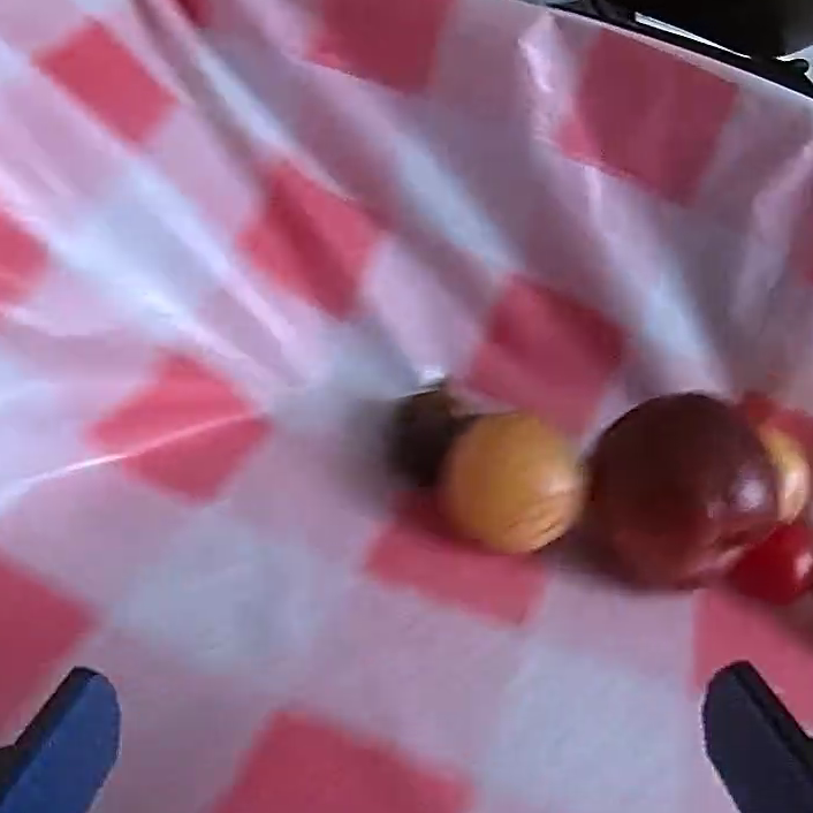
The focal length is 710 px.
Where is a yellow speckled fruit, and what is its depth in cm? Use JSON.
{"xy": [509, 488], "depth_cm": 21.6}
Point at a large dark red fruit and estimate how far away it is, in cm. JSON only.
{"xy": [682, 478], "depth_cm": 20.8}
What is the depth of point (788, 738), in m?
0.081
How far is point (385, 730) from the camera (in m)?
0.177
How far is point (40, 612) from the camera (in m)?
0.180
